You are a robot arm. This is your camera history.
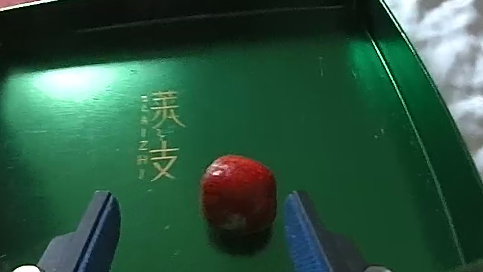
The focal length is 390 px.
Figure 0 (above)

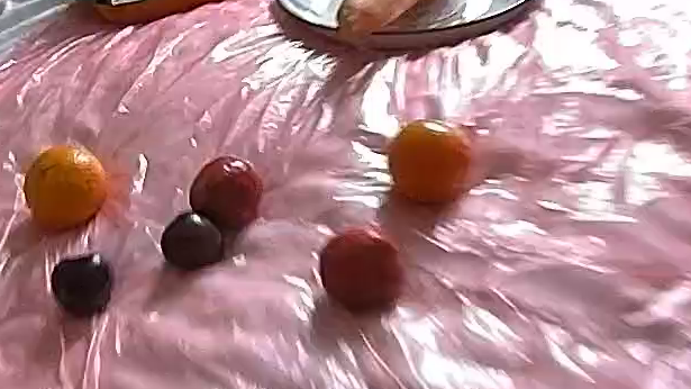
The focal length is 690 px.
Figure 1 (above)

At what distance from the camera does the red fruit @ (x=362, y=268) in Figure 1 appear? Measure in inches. Approx. 10.3 inches.
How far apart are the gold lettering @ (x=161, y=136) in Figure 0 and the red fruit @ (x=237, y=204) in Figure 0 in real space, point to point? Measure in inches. Approx. 2.9 inches.
